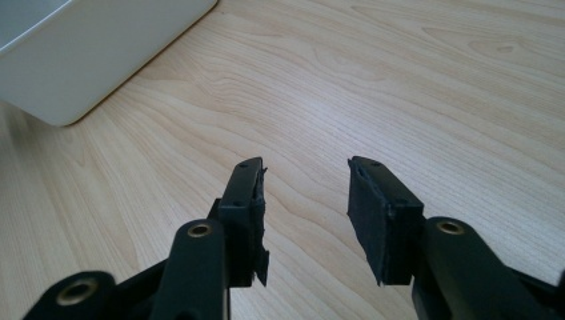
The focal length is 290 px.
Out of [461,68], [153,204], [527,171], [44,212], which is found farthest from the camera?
[44,212]

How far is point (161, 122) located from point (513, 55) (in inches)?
11.71

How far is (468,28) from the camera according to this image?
0.753ft

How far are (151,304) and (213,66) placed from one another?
0.911ft

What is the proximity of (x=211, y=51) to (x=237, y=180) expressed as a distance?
0.883 feet

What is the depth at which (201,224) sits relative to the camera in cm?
7.2

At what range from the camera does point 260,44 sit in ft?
0.978

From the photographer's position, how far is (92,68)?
0.302m

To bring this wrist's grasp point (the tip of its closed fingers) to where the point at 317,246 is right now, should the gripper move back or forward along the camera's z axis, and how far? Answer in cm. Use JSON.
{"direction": "forward", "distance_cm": 6.9}

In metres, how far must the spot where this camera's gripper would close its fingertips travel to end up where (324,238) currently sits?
0.084

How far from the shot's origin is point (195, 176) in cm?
23.8

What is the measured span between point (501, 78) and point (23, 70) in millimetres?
397

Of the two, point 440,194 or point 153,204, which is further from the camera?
point 153,204

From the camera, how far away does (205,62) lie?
31.2 cm

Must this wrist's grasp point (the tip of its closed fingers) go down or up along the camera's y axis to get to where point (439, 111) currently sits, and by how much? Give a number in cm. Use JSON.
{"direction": "up", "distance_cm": 4.0}

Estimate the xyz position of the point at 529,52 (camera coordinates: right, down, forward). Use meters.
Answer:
(0.175, -0.076, 0.204)

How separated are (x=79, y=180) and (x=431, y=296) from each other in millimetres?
315

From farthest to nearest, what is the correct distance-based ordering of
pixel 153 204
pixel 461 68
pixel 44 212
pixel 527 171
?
1. pixel 44 212
2. pixel 153 204
3. pixel 461 68
4. pixel 527 171

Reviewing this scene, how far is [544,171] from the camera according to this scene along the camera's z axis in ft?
0.541

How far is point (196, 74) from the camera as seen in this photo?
30.6cm

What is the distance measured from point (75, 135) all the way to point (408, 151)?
0.336 metres

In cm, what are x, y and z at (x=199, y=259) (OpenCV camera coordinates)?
(-1.7, 2.1, 6.1)

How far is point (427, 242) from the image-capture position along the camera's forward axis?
67 mm

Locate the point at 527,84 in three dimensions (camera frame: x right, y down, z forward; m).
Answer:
(0.164, -0.050, 0.193)

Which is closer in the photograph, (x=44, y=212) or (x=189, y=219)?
(x=189, y=219)

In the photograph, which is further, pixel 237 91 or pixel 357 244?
pixel 237 91

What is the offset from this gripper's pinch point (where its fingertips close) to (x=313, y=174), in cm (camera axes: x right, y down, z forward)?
(1.4, 0.4, 9.4)
